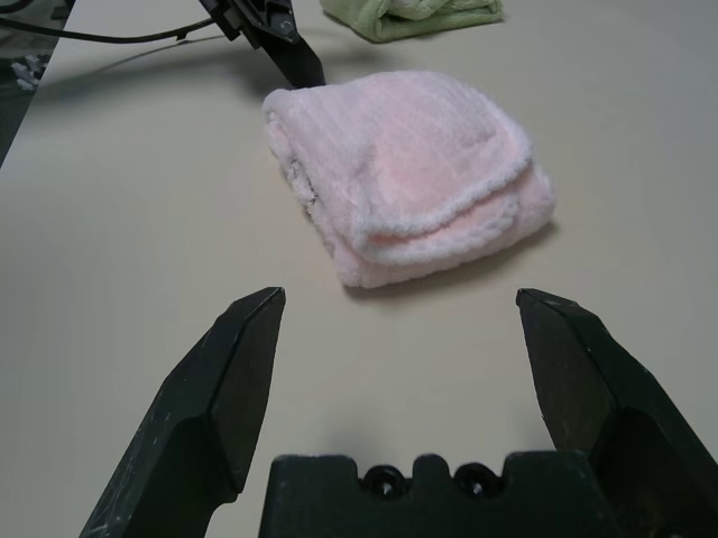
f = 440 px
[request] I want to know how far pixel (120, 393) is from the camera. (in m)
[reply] Approximately 0.177 metres.
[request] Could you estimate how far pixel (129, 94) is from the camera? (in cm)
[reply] 35.3 centimetres.
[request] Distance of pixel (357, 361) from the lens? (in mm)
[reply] Maybe 190 millimetres.
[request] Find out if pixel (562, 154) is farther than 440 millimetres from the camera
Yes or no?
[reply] No.
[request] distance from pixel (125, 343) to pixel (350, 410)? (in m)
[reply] Around 0.104 metres, point to point.
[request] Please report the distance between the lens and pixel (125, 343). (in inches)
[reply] Roughly 7.6 inches.
